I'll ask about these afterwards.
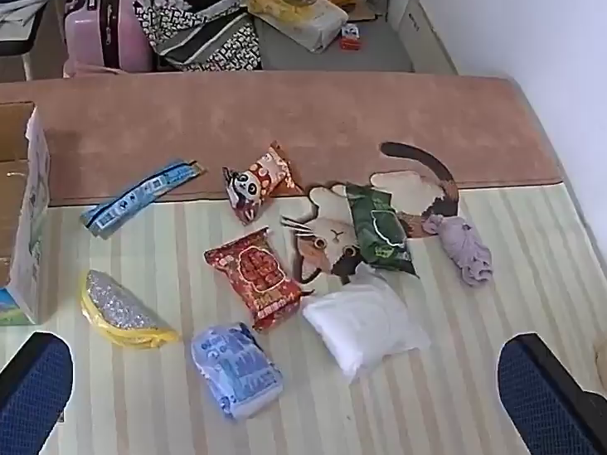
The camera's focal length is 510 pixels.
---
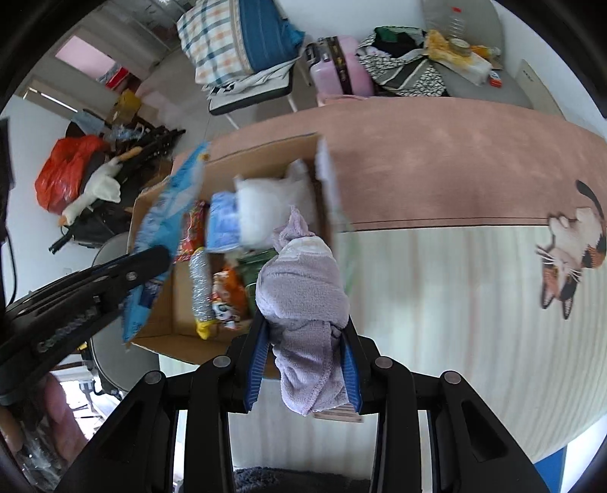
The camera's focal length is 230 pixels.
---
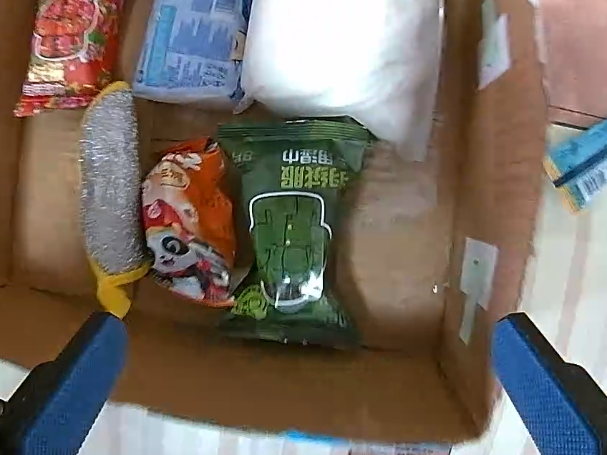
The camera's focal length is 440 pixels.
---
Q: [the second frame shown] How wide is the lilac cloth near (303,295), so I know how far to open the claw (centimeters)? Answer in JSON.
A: {"estimate_cm": 3.9}
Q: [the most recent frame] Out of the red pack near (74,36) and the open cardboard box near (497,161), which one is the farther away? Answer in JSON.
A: {"estimate": "red pack"}
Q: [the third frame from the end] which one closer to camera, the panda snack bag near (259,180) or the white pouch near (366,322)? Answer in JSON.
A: {"estimate": "white pouch"}
